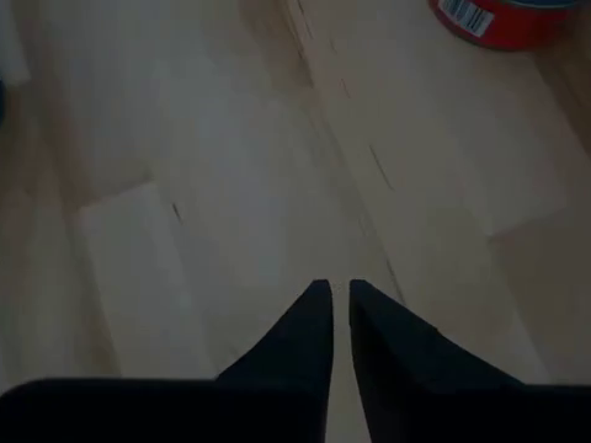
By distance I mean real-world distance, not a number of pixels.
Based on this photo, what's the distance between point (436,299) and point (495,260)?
34mm
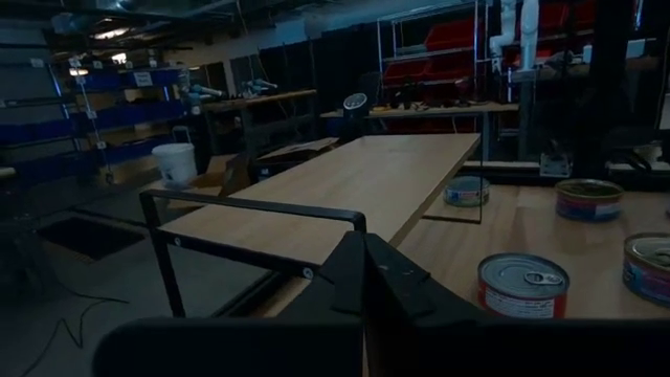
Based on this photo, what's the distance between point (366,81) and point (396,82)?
339mm
